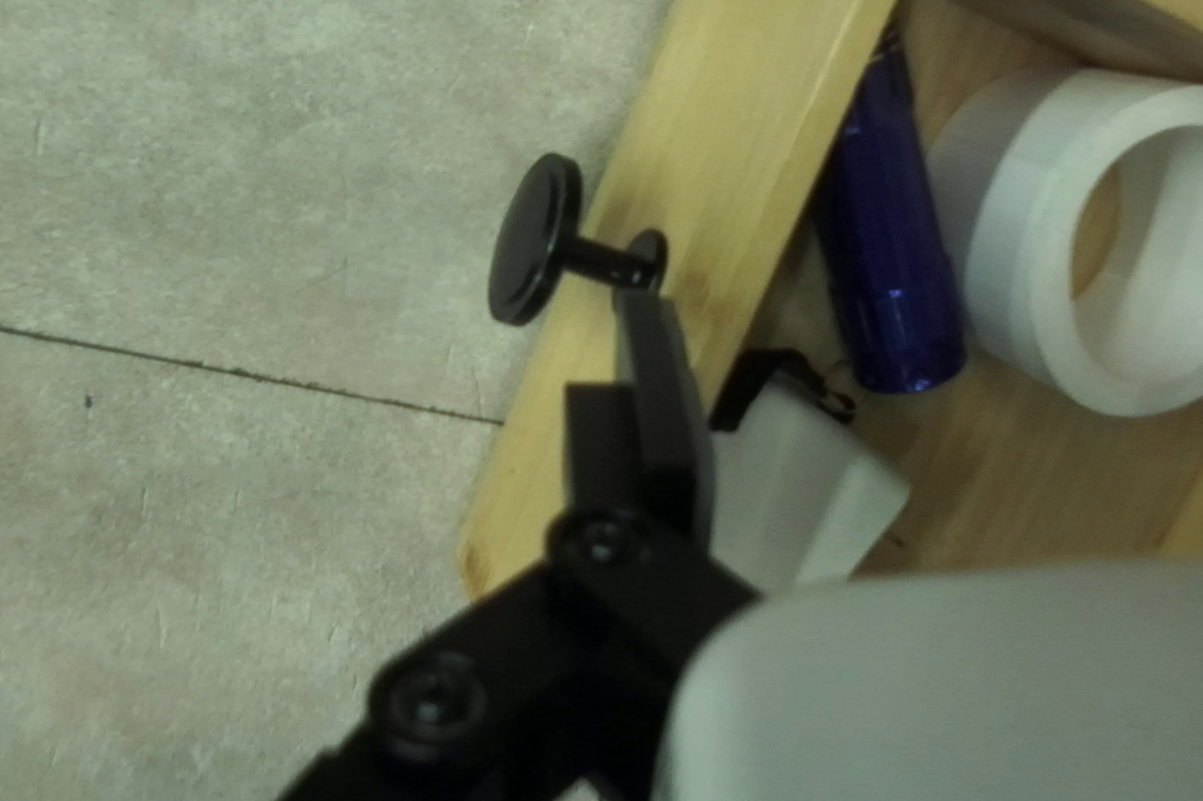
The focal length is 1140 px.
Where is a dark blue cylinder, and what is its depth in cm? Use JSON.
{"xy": [872, 209], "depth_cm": 22.1}
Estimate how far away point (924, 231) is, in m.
0.223
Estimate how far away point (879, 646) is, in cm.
7.6
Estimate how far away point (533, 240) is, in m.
0.184
